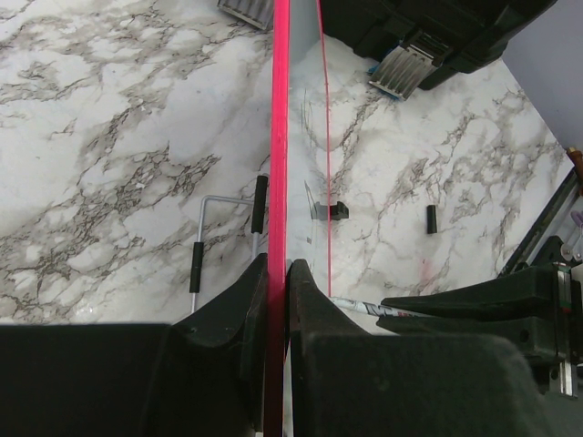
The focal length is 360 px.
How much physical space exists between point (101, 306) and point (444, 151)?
500 millimetres

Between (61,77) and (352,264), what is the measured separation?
0.376 meters

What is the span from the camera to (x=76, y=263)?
1.087ft

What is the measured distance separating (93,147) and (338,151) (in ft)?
0.932

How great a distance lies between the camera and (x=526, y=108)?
64.4 centimetres

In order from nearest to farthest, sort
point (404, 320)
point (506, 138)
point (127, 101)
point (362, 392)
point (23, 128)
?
point (362, 392) → point (404, 320) → point (23, 128) → point (127, 101) → point (506, 138)

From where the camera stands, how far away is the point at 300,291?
104mm

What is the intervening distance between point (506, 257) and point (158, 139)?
1.732ft

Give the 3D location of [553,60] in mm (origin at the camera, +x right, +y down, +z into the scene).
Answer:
(457, -286, 621)

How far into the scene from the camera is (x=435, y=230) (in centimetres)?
49.8

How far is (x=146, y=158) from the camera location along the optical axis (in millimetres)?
373

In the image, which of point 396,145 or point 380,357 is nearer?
point 380,357

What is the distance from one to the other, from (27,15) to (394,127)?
448 mm

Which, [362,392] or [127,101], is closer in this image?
[362,392]

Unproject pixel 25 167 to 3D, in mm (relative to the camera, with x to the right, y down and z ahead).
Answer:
(-251, -52, 330)

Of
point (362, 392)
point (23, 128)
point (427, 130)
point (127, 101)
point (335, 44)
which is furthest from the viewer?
point (427, 130)

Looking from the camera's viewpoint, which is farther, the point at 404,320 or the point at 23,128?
the point at 23,128

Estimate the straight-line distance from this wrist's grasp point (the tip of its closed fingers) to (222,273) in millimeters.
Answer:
245

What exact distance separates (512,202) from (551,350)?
0.451 metres

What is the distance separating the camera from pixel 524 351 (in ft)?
0.672

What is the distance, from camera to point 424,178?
20.36 inches

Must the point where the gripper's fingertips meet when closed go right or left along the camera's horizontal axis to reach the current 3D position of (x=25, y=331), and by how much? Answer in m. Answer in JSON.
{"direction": "left", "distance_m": 0.020}

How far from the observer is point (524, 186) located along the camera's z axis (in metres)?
0.601

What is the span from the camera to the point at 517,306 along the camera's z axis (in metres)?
0.226

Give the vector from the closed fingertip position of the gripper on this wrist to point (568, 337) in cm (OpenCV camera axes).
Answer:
(16.5, 4.7, 5.4)

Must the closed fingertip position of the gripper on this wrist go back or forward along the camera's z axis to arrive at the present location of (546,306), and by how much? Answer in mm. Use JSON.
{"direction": "forward", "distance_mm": 66}

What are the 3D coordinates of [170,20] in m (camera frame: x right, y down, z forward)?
(-0.144, -0.237, 0.413)
